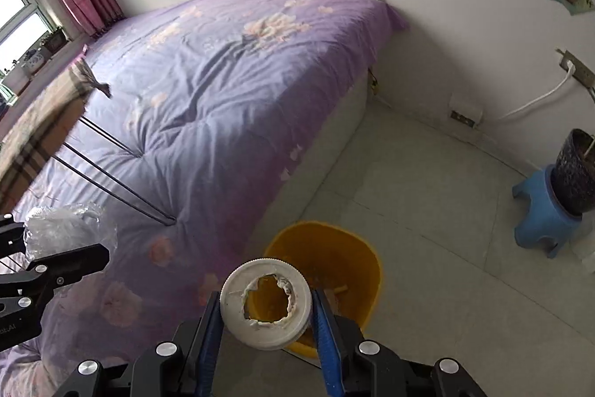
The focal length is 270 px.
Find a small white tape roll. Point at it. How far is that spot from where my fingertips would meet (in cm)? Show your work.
Where the fingertips would meet: at (272, 303), depth ≈ 12.9 cm
Small white tape roll: at (264, 336), depth ≈ 10.5 cm
Ahead = object depth − fingertip depth = 10.5 − 12.9 = -2.4 cm
Right of the fingertips ≈ -0.3 cm
Down from the fingertips ≈ 0.7 cm
Total distance = √(ahead² + right² + down²) = √((-2.4)² + (-0.3)² + 0.7²) = 2.5 cm
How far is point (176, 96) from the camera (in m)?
0.610
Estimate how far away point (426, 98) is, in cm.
89.0
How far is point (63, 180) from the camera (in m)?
0.644
